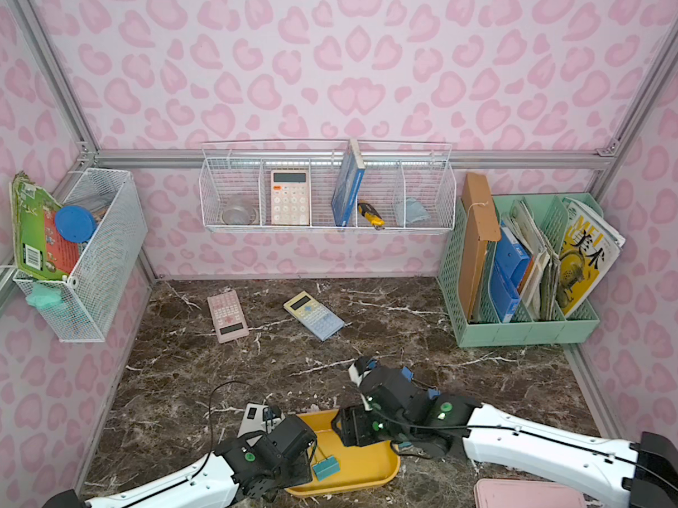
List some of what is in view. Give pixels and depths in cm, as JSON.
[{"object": "yellow black toy", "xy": [366, 210], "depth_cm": 97.6}, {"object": "blue book in shelf", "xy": [347, 188], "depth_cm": 89.6}, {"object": "blue folder", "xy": [511, 260], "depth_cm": 97.9}, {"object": "blue round lid", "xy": [76, 225], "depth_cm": 76.4}, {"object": "brown clipboard folder", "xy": [481, 227], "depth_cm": 85.1}, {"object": "green card package", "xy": [40, 251], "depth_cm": 70.7}]
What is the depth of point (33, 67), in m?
0.790
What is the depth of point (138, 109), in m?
0.903
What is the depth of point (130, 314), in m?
1.178
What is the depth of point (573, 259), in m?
1.040
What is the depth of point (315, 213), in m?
1.010
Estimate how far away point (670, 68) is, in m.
0.808
